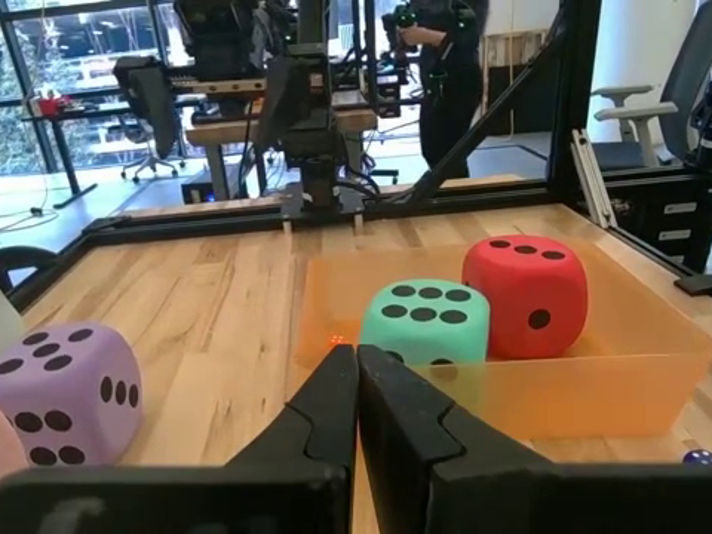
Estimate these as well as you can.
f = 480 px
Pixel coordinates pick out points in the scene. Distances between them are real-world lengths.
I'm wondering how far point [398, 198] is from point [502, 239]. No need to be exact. 13 inches
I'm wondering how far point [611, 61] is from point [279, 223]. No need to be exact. 118 inches
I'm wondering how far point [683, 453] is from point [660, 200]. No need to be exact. 21 inches
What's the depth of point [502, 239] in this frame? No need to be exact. 17 inches
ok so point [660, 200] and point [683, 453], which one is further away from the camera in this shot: point [660, 200]
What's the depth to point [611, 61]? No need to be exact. 117 inches
